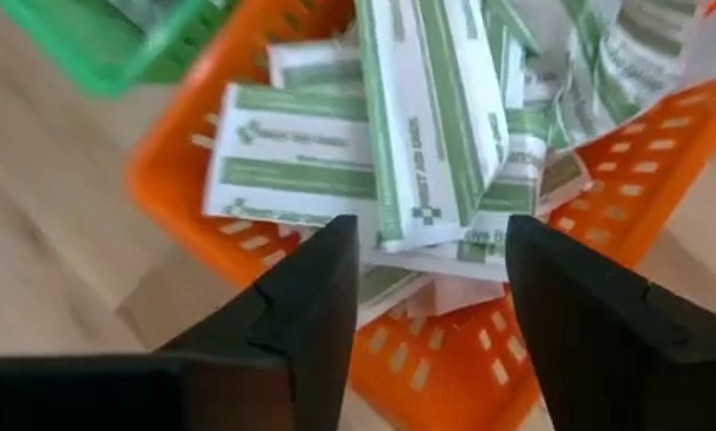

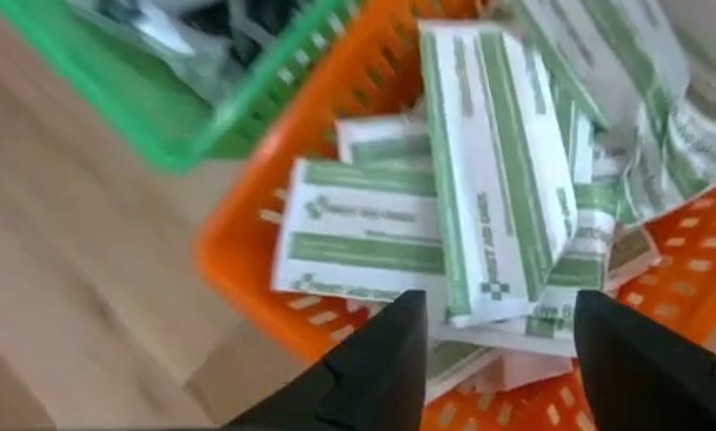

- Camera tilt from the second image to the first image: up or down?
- down
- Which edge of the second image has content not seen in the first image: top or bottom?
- top
